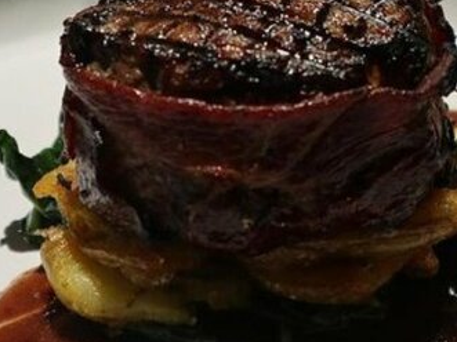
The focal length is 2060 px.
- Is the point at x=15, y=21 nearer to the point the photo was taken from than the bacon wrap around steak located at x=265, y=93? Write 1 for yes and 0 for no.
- 0
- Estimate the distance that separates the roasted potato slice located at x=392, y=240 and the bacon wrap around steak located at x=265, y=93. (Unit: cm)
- 5.0 centimetres.
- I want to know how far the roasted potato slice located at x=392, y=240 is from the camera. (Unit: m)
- 0.469 metres.
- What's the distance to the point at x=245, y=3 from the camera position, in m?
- 0.468 metres.
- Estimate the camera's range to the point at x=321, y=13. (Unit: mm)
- 466 millimetres.
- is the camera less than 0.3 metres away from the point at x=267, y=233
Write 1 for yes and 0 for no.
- 0
